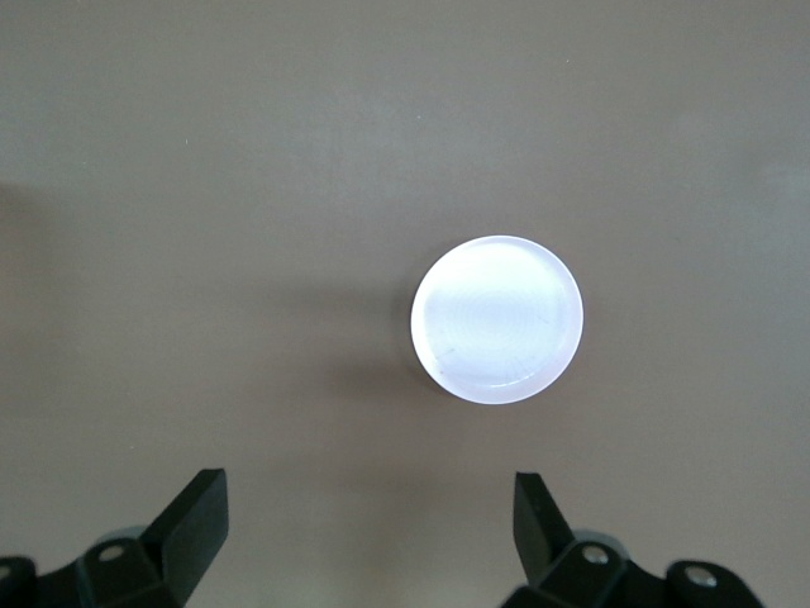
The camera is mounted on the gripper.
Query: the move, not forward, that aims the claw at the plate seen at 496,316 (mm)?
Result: 112 to the right and 5 up
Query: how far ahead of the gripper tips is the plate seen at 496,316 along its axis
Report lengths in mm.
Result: 379
